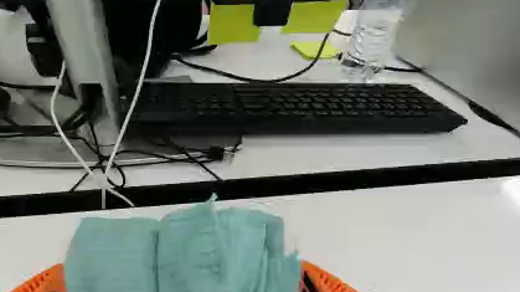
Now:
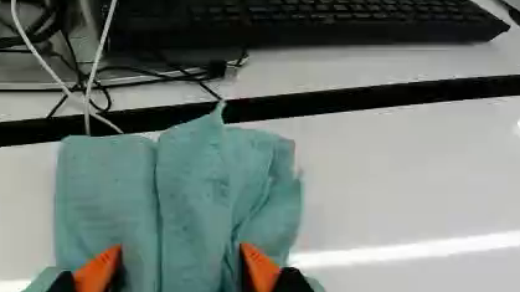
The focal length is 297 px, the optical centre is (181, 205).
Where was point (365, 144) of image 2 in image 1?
[345, 222]
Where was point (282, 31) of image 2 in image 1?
[271, 124]
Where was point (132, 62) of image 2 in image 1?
[144, 146]
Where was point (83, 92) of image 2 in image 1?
[102, 170]
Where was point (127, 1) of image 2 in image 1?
[142, 97]
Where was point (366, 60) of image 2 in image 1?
[344, 147]
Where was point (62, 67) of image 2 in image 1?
[85, 149]
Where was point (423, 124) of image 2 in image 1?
[396, 205]
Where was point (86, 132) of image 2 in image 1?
[102, 205]
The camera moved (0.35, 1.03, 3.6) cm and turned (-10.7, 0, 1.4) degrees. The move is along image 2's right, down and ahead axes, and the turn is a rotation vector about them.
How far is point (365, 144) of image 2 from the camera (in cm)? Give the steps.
In image 1: (345, 222)
Lens distortion: small
Without the rotation = (345, 222) rotated by (10.7, 0, -1.4) degrees = (346, 162)
Parallax in x = 346 − 365 = -19 px
Pixels from centre = 346 − 181 = 165 px
Depth = (focal length × move right − pixels from centre × move ahead) ÷ parallax = (297 × 0.35 − 165 × 3.6) ÷ (-19) = (103.95 − 594) ÷ (-19) = -490.05 ÷ (-19) = 25.8 cm
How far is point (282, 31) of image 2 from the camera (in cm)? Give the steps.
In image 1: (271, 124)
Lens distortion: small
Without the rotation = (271, 124) rotated by (10.7, 0, -1.4) degrees = (275, 58)
Parallax in y = 58 − 31 = 27 px
Pixels from centre = 58 − 205 = -147 px
Depth = (focal length × move down − pixels from centre × move ahead) ÷ parallax = (297 × 1.03 − (-147) × 3.6) ÷ 27 = (305.91 − (-529.2)) ÷ 27 = 835.11 ÷ 27 = 30.9 cm
